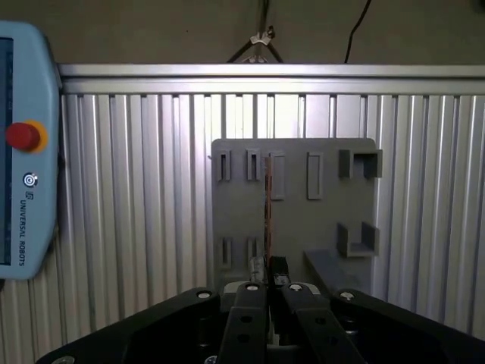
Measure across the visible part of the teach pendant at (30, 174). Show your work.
Actual size ≈ 28.7 cm
Endpoints: (30, 25), (30, 277)
Size in the image = 277 − 25 = 252 px
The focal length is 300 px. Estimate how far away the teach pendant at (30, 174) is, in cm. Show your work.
Depth = focal length × actual size ÷ size in the image = 300 × 28.7 ÷ 252 = 34.2 cm
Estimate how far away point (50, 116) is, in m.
0.329
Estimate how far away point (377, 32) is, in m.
1.112
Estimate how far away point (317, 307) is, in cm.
10.3
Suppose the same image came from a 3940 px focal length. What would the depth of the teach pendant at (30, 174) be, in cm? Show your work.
Depth = focal length × actual size ÷ size in the image = 3940 × 28.7 ÷ 252 = 448.7 cm
